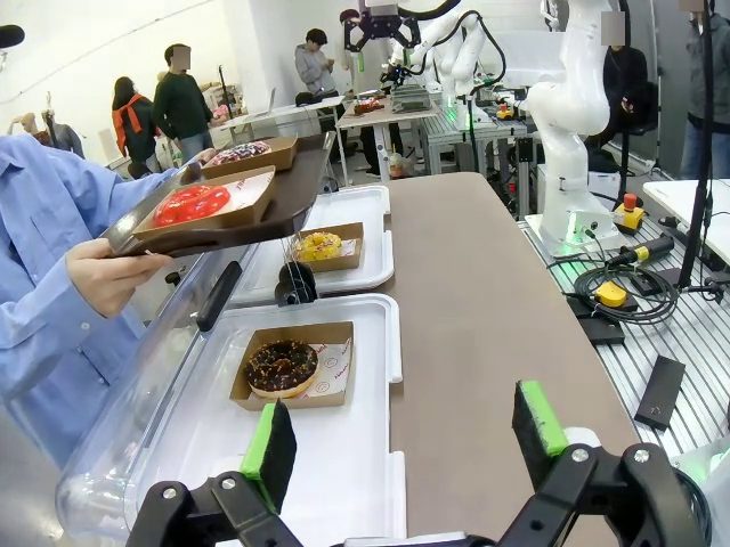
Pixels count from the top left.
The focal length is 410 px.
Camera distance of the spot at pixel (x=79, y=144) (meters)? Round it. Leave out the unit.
3.30
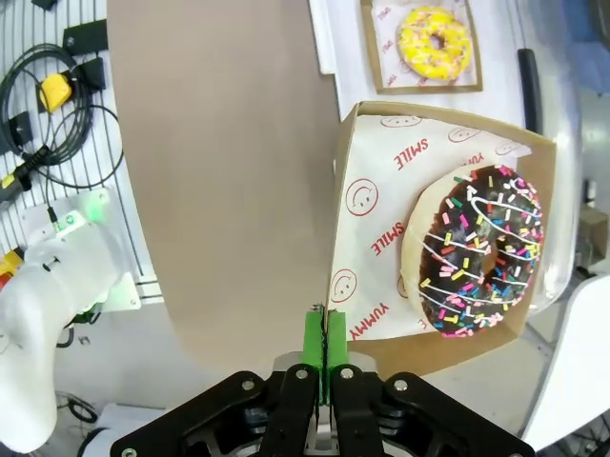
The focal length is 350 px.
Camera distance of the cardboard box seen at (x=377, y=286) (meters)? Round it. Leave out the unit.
0.18
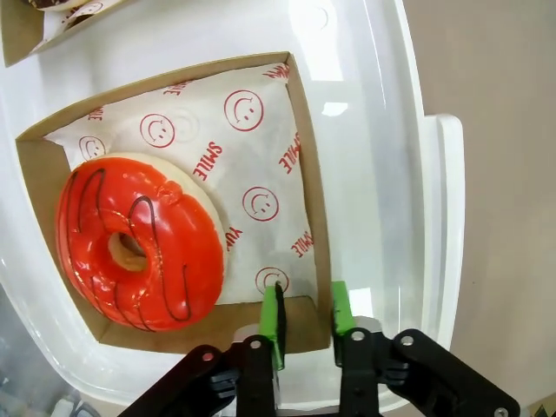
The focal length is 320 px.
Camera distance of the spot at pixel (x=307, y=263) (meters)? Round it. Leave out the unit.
0.16
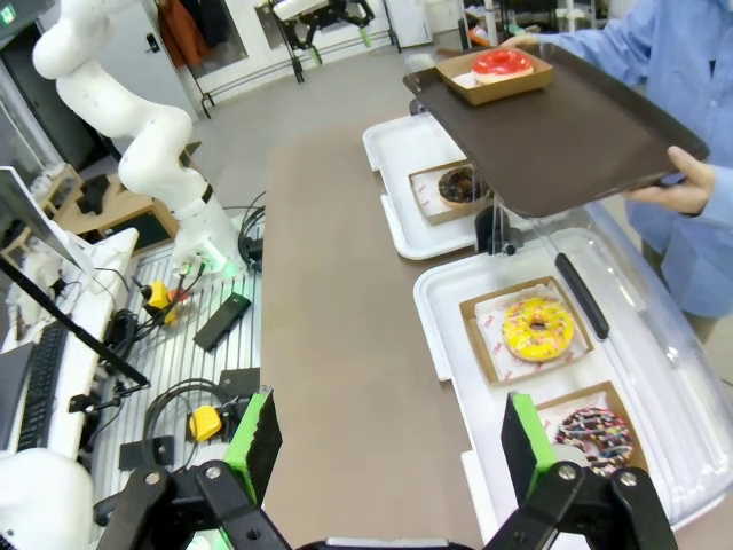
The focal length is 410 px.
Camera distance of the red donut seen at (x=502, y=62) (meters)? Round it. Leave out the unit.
0.52
